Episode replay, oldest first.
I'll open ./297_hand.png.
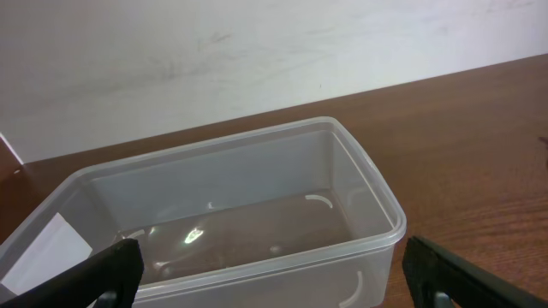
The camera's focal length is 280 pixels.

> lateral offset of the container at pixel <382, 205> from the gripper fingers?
Right 7.9 centimetres
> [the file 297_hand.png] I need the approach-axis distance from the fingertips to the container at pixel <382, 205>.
Approximately 9.5 centimetres
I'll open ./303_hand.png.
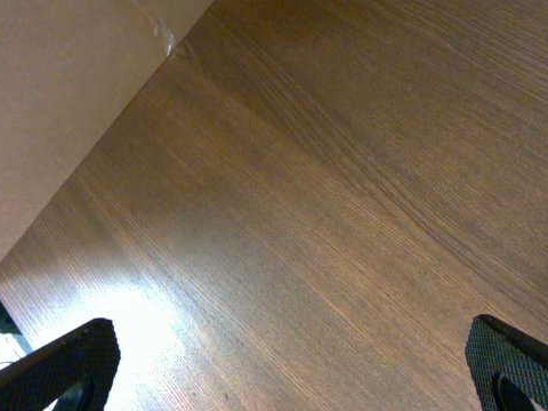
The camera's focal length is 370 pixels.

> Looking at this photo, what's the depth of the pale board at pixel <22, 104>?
Approximately 37.2 centimetres
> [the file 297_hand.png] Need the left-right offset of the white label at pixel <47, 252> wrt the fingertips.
Left 22.0 centimetres
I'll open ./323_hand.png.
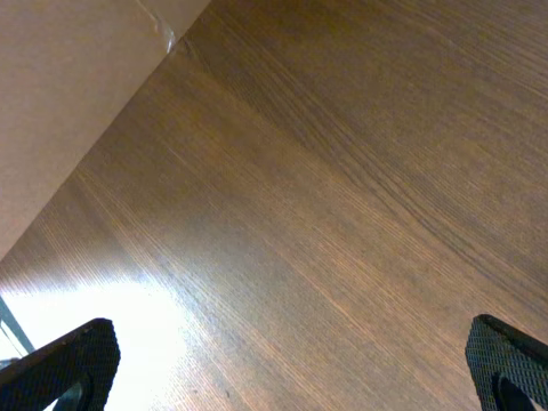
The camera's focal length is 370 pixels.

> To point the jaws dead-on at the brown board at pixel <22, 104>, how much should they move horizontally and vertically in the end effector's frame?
Left 27.8 centimetres, up 0.1 centimetres
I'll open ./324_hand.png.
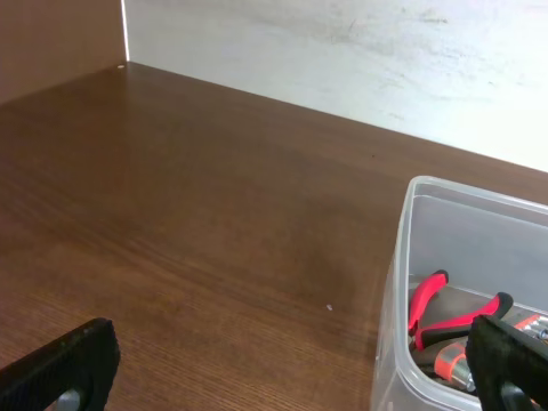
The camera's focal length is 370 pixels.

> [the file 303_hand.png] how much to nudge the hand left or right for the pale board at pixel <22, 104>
Left 27.7 centimetres
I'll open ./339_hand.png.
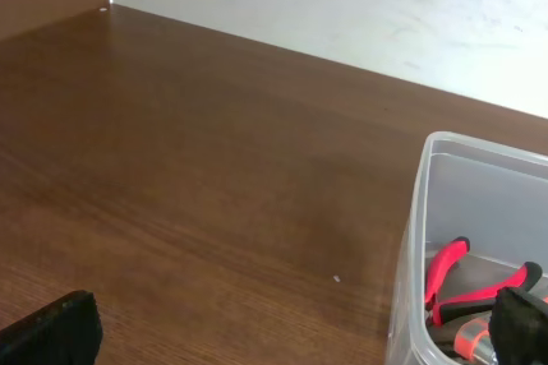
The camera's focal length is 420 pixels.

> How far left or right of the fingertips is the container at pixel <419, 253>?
Right 6.0 centimetres
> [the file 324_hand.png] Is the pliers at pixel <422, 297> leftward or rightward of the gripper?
Right
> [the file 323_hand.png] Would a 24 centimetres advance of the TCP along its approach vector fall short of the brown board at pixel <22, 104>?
Yep
